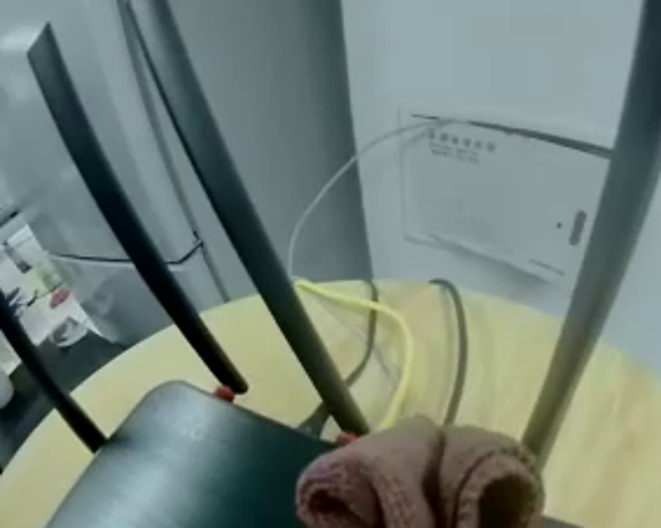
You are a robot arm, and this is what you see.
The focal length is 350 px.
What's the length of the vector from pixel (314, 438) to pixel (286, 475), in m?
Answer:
It comes to 0.020 metres.
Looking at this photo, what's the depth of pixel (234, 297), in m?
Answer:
Its depth is about 0.607 metres.
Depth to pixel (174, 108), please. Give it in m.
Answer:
0.110 metres or so.
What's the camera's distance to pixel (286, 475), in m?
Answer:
The depth is 0.128 metres.
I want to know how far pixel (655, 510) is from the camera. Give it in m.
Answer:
I'd say 0.098 metres.
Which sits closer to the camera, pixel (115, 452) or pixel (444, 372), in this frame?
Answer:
Pixel (115, 452) is closest.
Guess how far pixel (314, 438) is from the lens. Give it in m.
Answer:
0.141 metres or so.
